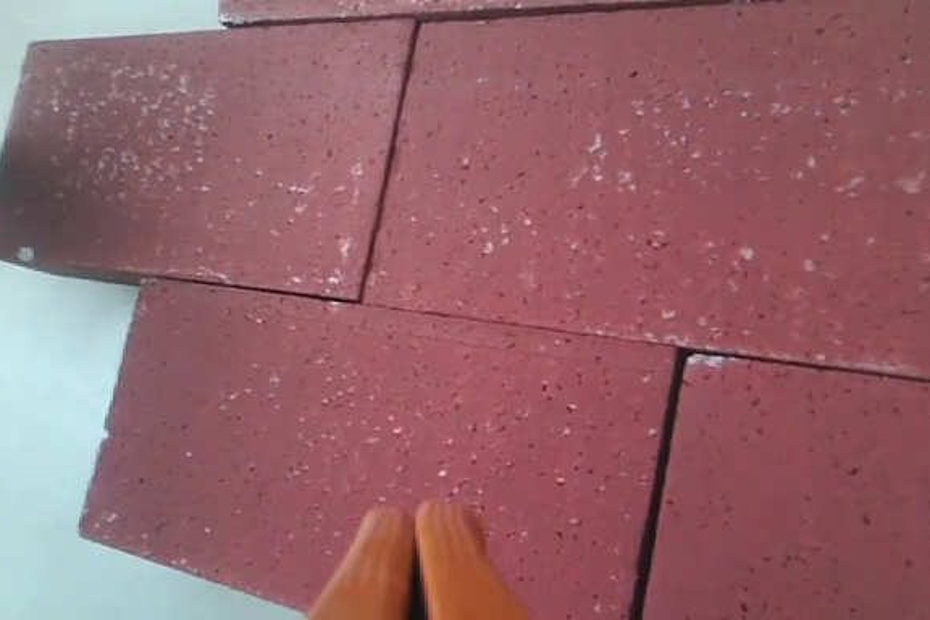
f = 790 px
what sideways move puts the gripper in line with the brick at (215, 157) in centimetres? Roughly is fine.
9 left
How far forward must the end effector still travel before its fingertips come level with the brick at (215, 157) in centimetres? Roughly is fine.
27
